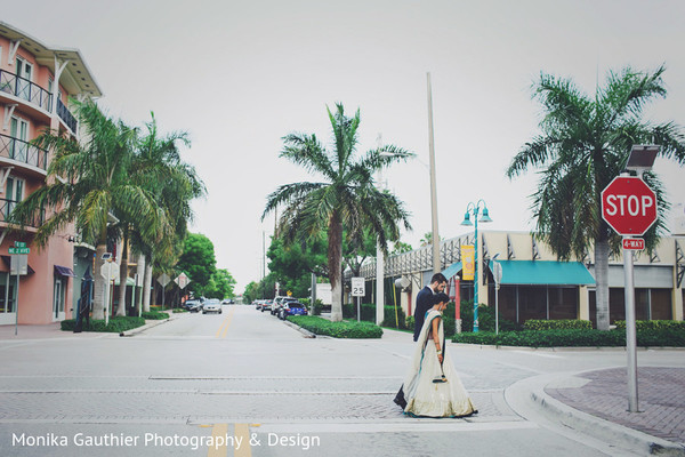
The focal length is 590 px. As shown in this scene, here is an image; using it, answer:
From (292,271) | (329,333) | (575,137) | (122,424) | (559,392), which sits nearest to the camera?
(122,424)

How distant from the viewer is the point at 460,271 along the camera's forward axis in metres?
28.9

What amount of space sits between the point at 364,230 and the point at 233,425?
18.8 meters

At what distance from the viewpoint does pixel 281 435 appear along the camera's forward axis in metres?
6.62

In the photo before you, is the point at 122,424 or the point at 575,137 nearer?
the point at 122,424

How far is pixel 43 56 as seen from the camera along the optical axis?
31.6 metres

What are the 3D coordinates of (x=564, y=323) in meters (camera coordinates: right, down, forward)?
(10.43, 4.48, 27.55)

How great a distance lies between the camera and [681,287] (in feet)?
105

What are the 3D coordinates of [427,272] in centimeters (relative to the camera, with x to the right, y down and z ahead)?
(499, 258, 3441)

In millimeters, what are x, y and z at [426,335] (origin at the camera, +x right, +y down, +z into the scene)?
(1084, 1379, 7574)

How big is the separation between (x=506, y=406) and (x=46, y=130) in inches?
949

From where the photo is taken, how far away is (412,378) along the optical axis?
7.89m

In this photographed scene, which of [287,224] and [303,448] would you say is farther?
[287,224]

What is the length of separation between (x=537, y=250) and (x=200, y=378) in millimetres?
21716

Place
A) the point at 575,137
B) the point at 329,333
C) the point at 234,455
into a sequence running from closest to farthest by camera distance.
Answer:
1. the point at 234,455
2. the point at 575,137
3. the point at 329,333

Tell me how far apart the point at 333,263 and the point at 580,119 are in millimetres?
11157

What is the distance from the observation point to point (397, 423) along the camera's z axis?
292 inches

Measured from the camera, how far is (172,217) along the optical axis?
34.0m

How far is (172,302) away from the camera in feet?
256

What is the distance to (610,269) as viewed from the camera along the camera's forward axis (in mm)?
31172

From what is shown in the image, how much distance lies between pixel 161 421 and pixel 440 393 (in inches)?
139

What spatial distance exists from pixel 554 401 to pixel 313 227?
50.4 feet

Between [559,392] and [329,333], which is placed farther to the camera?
[329,333]
